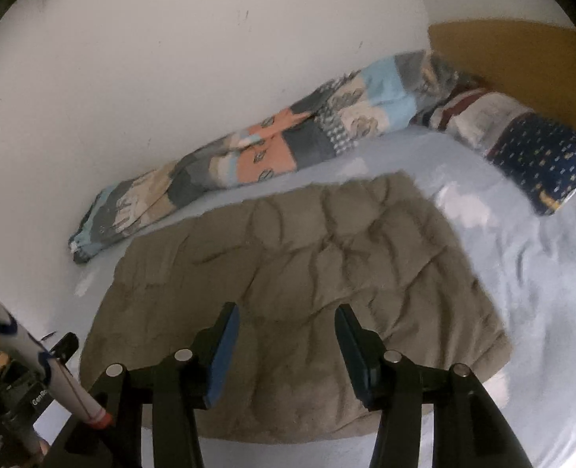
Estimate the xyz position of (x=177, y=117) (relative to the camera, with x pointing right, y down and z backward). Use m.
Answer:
(-0.542, -0.586, -1.017)

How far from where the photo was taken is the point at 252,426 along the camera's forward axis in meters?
0.150

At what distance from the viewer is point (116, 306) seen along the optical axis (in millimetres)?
302

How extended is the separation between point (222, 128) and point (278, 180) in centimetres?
62.3

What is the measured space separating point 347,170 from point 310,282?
1.456 feet

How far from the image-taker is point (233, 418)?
0.154m

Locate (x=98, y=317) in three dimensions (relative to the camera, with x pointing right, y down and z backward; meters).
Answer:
(-0.319, 0.136, -0.297)

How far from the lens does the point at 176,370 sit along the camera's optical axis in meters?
0.065

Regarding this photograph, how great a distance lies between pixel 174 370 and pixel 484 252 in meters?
0.366

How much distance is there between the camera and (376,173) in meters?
0.530

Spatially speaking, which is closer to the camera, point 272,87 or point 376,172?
point 376,172

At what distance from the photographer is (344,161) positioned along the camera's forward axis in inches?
25.08

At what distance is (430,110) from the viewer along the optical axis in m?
0.631

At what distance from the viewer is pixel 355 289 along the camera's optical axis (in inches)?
7.97

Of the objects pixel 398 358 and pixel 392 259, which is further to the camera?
pixel 392 259

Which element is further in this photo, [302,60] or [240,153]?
[302,60]

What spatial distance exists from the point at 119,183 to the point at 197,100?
0.568 meters

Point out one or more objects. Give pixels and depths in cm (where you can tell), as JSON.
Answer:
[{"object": "quilted coat", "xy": [289, 300], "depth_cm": 20.9}, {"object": "bed", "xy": [535, 308]}]
